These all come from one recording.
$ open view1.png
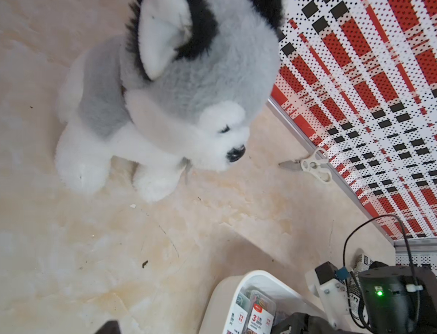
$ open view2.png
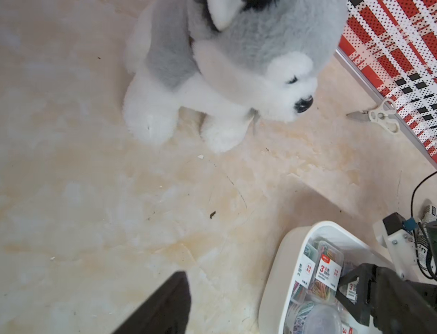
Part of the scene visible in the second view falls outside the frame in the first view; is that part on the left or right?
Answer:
left
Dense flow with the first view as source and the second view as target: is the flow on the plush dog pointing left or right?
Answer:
right
